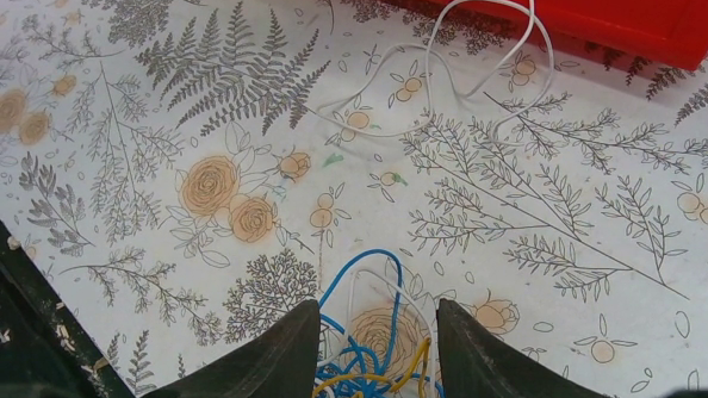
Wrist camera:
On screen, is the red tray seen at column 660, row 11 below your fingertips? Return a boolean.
false
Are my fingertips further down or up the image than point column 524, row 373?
up
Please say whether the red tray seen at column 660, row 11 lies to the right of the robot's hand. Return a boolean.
true
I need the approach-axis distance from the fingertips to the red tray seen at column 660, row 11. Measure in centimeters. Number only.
11.9
